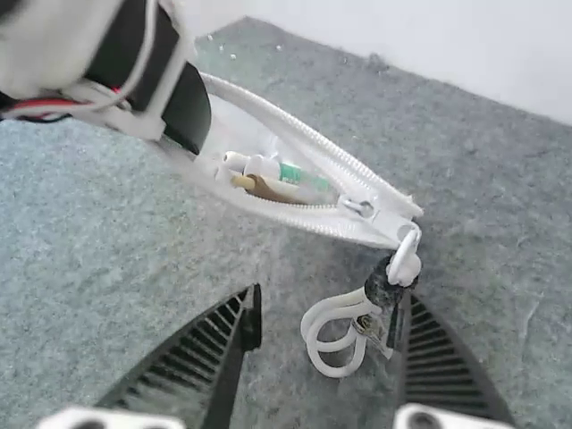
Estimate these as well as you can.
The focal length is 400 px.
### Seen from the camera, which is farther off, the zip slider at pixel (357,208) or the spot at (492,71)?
The spot at (492,71)

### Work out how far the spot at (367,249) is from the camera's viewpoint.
298mm

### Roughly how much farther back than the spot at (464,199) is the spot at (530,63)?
70mm

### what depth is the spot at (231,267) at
300mm

